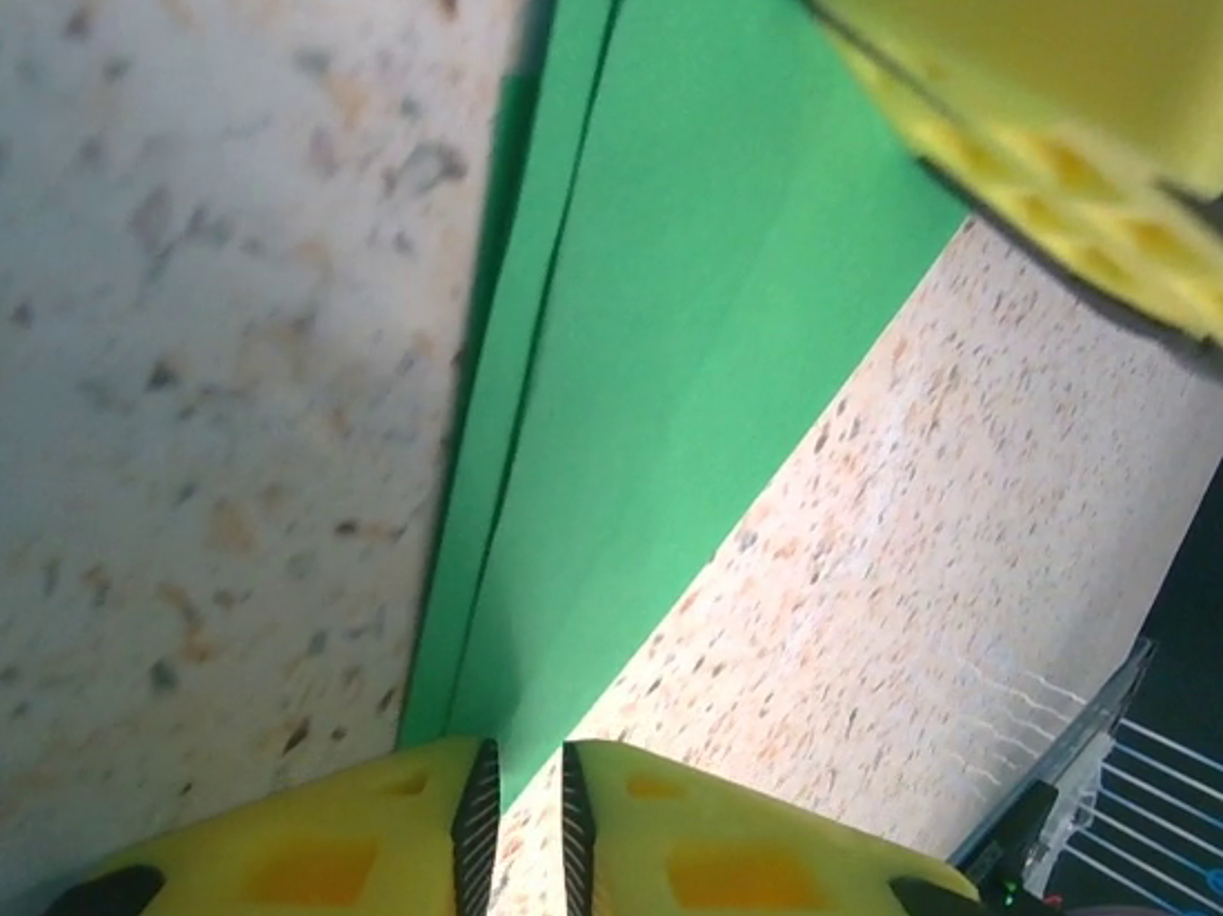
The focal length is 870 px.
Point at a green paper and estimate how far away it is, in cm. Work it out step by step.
Location: (750, 227)
Endpoints: (555, 746), (815, 29)
Span in pixels = sqrt((815 - 555)^2 + (746 - 29)^2) = 763 px
Actual span: about 8.3 cm
Distance from the camera = focal length * actual span / span in pixels = 870 * 8.3 / 763 = 9.5 cm
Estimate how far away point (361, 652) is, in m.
0.076
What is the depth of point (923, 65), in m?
0.075
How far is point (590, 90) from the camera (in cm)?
7.0
